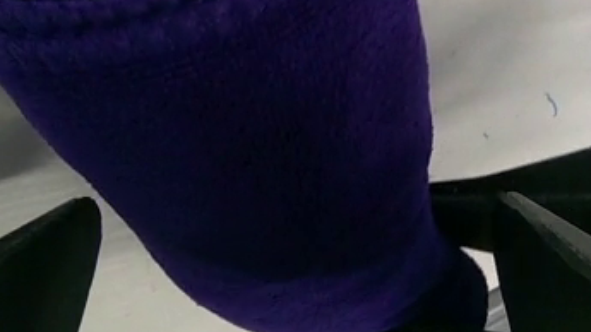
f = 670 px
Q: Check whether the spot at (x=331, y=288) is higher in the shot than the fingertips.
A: No
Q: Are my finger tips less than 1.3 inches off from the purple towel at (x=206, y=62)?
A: No
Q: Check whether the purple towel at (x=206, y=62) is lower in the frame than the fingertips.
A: No
